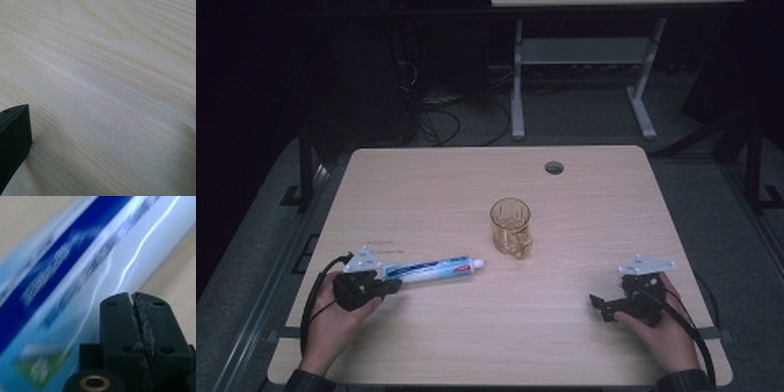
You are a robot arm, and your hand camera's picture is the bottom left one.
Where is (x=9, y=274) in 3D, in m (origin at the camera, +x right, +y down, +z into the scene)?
(-0.034, -0.008, 0.143)

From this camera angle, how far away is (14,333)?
0.132 metres

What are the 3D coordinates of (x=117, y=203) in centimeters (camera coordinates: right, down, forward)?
(0.8, -3.6, 14.6)

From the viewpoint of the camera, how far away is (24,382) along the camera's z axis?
117mm

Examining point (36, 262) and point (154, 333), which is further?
point (36, 262)

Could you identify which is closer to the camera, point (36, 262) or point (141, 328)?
point (141, 328)

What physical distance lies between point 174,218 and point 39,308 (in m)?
0.066

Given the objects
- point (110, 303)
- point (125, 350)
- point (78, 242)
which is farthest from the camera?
point (78, 242)

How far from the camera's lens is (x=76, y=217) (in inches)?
5.83

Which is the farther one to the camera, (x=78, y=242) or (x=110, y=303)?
(x=78, y=242)

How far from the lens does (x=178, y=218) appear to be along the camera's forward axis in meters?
0.149

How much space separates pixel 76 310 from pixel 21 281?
1.19 inches

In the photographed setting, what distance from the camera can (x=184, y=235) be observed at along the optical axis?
0.509ft

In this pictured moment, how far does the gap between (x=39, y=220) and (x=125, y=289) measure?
5.0cm

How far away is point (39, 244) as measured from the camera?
149 millimetres

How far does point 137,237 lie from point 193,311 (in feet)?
0.119

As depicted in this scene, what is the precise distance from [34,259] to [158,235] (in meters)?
0.050

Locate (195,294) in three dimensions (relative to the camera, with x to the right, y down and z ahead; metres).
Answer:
(0.039, 0.000, 0.146)

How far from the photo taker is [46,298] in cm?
12.9

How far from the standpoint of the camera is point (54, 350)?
11.4cm

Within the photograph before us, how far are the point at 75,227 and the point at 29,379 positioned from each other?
62mm

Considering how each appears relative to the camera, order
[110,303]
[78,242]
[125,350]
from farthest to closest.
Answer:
[78,242]
[110,303]
[125,350]

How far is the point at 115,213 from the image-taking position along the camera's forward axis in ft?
0.474
